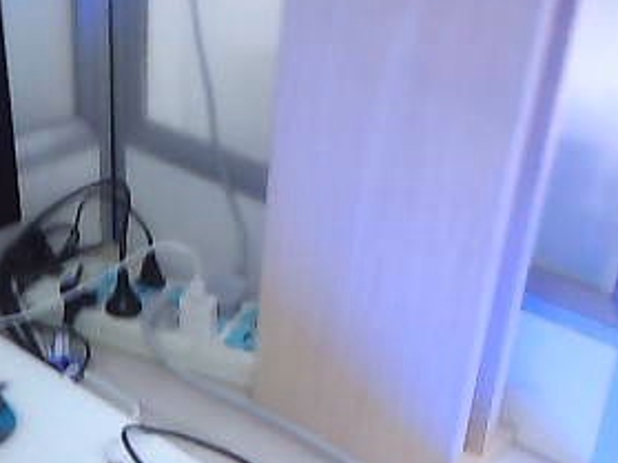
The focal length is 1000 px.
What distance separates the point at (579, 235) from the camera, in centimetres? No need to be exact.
80cm

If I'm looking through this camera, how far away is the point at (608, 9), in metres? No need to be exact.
0.73m

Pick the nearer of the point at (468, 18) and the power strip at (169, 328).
the point at (468, 18)

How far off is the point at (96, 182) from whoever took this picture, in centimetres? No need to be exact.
109cm

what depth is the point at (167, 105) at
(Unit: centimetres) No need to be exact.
103cm

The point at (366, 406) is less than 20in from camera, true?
nope

